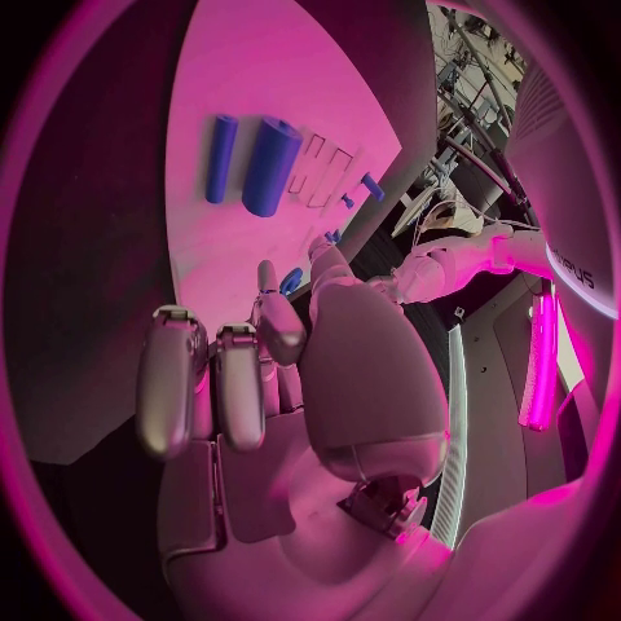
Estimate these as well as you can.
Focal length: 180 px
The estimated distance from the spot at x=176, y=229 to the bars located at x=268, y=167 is 0.082 m.
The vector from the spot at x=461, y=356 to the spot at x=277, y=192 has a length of 2.932 m.
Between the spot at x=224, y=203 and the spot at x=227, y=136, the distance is 0.059 m.
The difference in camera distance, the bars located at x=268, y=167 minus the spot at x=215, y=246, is -0.052 m.
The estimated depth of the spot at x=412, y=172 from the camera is 0.446 m.
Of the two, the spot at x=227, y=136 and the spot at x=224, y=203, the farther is the spot at x=224, y=203.
